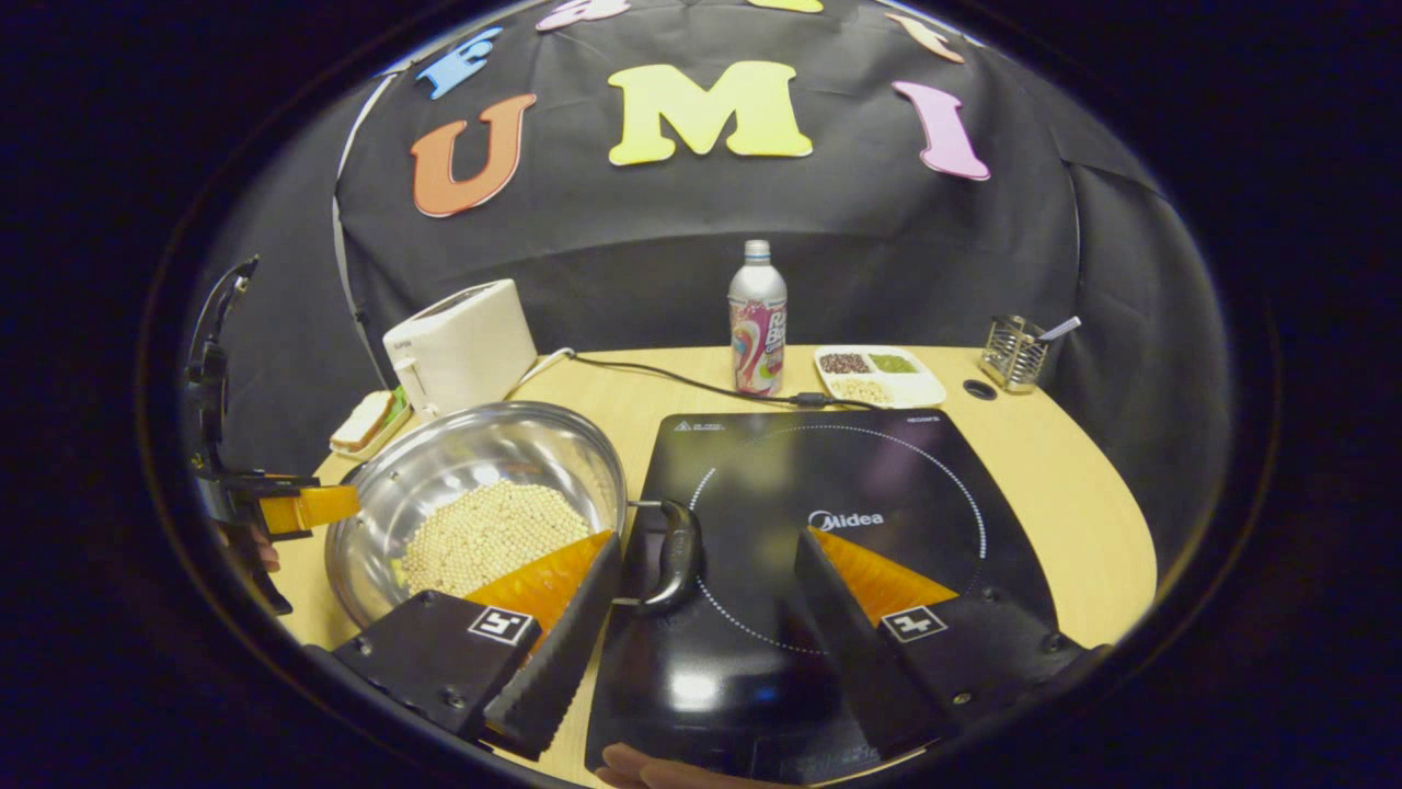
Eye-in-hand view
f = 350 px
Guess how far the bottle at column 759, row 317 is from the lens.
Around 35.2cm.
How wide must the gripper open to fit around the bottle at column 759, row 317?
Around 6.0cm.
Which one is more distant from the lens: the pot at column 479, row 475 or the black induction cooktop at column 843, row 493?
The pot.
